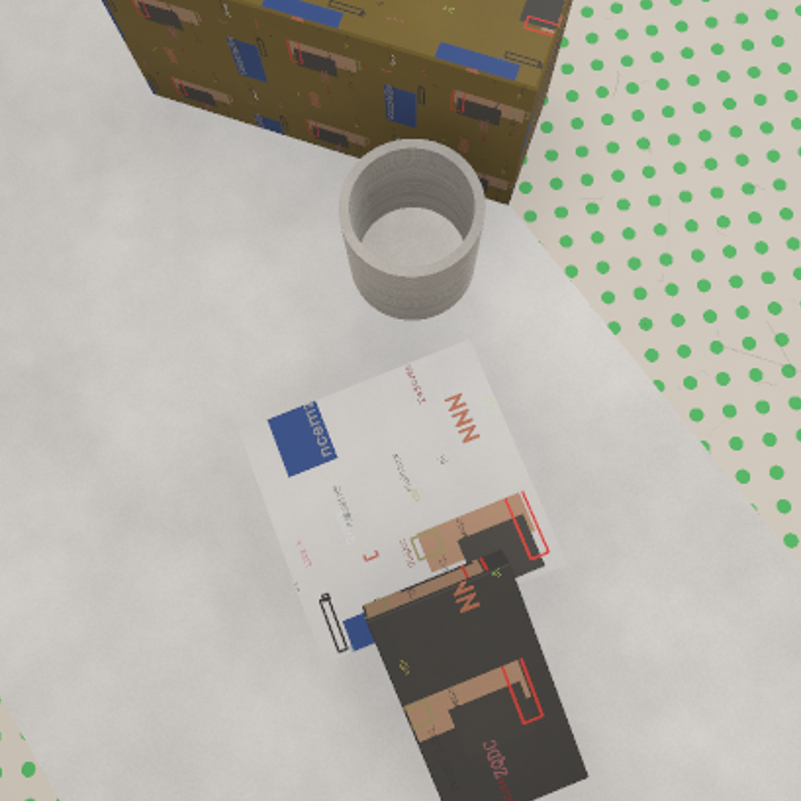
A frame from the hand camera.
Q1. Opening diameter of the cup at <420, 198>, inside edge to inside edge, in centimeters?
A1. 3.9

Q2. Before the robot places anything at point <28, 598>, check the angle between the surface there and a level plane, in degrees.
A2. 0

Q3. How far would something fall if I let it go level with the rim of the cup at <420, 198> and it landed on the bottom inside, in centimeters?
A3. 5.1

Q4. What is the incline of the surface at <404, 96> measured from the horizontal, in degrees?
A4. 90

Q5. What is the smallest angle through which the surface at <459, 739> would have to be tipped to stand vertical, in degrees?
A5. 62

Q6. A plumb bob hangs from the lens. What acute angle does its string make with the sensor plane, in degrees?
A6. 80

